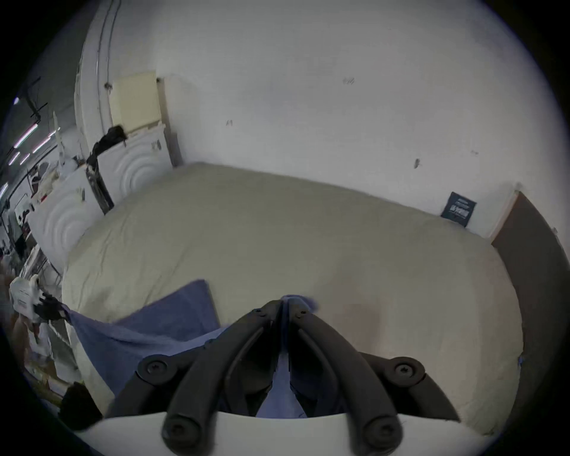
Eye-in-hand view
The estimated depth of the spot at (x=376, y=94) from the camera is 18.0 inches.
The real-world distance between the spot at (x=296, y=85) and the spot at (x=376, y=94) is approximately 13.6 inches.
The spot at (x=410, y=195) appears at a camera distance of 24.8 inches.
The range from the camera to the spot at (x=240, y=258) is 16.3 inches.
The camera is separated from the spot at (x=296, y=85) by 22.3 inches.
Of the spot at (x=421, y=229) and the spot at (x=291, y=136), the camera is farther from the spot at (x=291, y=136).
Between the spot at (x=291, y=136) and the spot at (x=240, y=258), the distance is 24.6 inches.
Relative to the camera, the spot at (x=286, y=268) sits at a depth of 15.4 inches.
